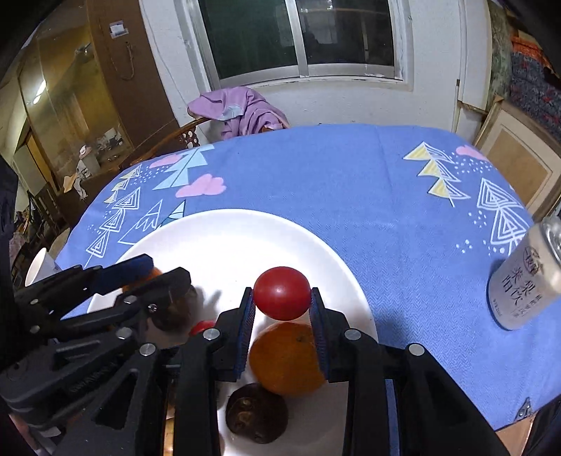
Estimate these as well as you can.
<question>i need the depth for point x=320, y=170
Answer in cm. Roughly is fine.</question>
<answer>~27 cm</answer>
<question>i need the depth for point x=318, y=248
Answer in cm. Roughly is fine.</question>
<answer>~16 cm</answer>
<question>i need the depth for point x=384, y=210
Answer in cm. Roughly is fine.</question>
<answer>~21 cm</answer>
<question>i need the depth for point x=375, y=166
Answer in cm. Roughly is fine.</question>
<answer>~26 cm</answer>
<question>i need the depth for point x=369, y=179
Answer in cm. Roughly is fine.</question>
<answer>~25 cm</answer>
<question>i need the depth for point x=168, y=157
Answer in cm. Roughly is fine.</question>
<answer>~41 cm</answer>
<question>Depth reading at point x=288, y=165, in cm? Roughly is fine.</question>
<answer>~29 cm</answer>
<question>If you stretched a string from point x=318, y=248 straight to point x=168, y=157, how long would it be, in cm? Roughly is fine.</question>
<answer>~42 cm</answer>
